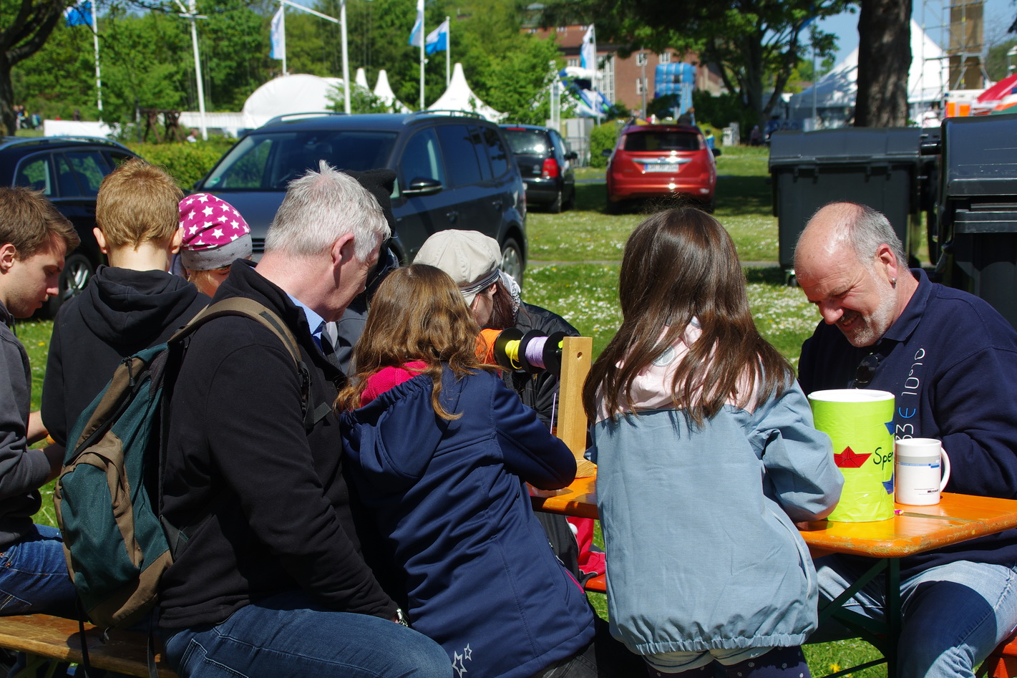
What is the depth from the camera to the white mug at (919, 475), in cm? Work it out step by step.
Opposite edges: (922, 438), (922, 505)
Physical span parallel to the image plane ≈ 16.5 cm
Span in the image = 505 − 438 = 67 px
Focal length ≈ 990 px
Depth = focal length × physical span ÷ span in the image = 990 × 16.5 ÷ 67 = 243.8 cm
